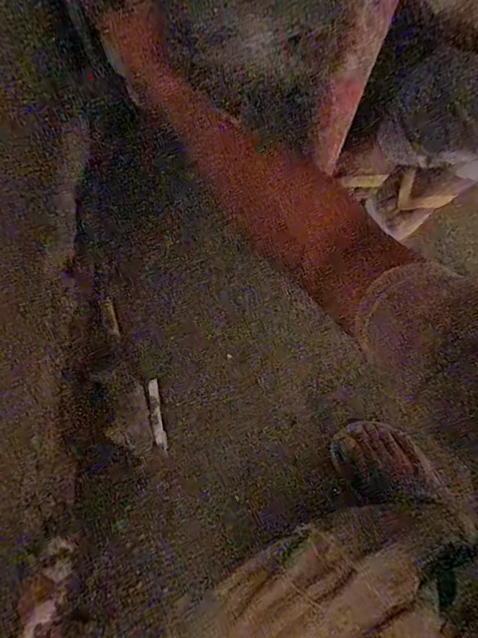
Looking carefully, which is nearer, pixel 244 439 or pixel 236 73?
pixel 236 73

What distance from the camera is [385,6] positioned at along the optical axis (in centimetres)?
27.1

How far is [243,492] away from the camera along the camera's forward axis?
0.588m

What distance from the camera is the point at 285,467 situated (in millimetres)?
588

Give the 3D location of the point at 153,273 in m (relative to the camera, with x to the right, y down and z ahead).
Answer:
(-0.117, -0.062, 0.559)

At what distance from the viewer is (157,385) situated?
0.586 m

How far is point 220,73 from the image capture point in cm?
40.7

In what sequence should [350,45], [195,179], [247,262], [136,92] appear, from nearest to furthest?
[350,45], [136,92], [195,179], [247,262]

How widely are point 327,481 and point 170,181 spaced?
460 mm

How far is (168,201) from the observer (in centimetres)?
52.0

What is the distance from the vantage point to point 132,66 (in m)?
0.423

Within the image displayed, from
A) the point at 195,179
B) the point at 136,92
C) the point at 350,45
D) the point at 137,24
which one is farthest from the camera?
the point at 195,179

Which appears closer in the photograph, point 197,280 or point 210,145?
point 210,145

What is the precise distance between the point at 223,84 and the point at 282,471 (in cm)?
49.7

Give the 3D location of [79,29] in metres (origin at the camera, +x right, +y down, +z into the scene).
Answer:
(-0.156, -0.283, 0.398)

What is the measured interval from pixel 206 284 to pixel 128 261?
0.356ft

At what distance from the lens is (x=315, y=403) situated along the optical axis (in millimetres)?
595

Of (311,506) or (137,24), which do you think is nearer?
(137,24)

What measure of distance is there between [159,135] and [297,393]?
0.389 m

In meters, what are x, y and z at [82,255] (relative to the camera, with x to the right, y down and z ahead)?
(-0.202, -0.082, 0.526)

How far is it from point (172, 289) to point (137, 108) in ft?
0.742

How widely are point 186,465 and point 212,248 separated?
309 millimetres

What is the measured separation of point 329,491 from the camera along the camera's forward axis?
1.899 ft
